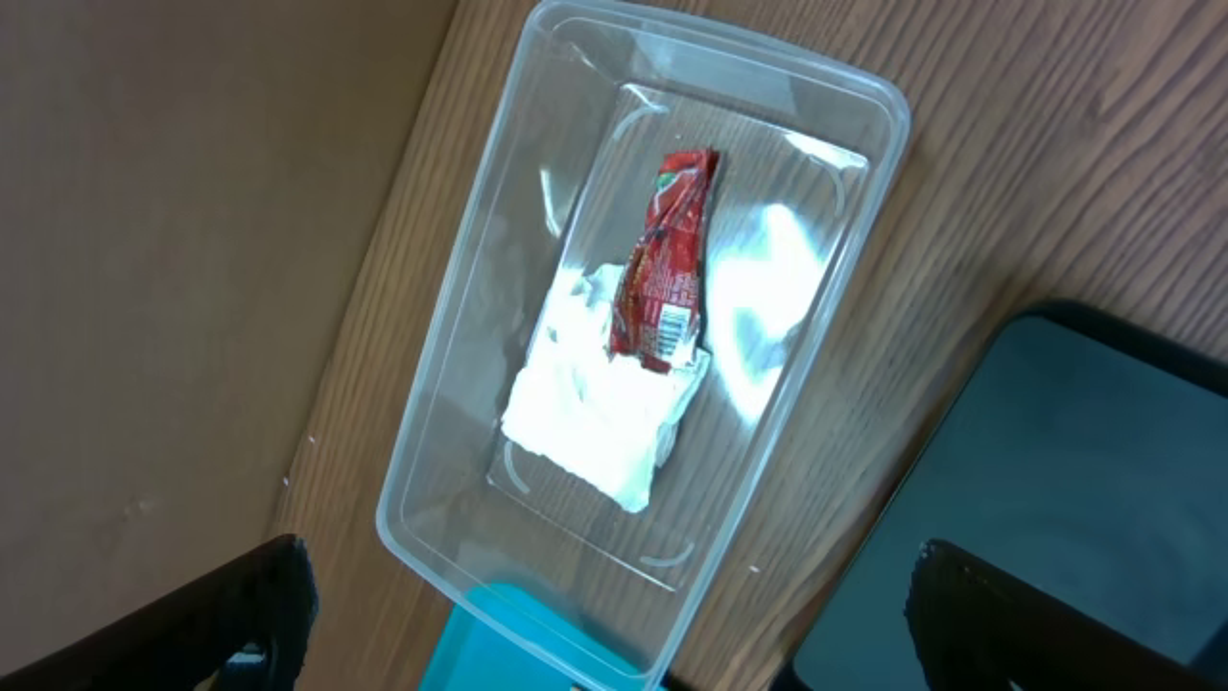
the red wrapper estimated length (inches):
5.1
width of the red wrapper (inches):
1.7
distance from the napkin at (597, 402) to the black tray at (1039, 501) (inches):
9.6
